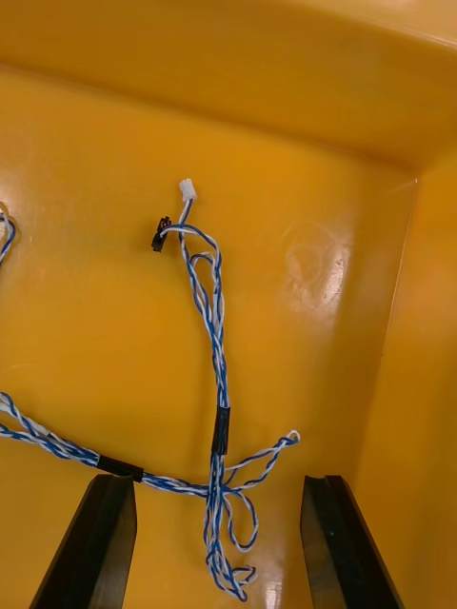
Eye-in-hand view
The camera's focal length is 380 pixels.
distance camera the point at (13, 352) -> Roughly 6.0 in.
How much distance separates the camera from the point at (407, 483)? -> 5.7 in, roughly.
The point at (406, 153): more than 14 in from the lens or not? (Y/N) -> N
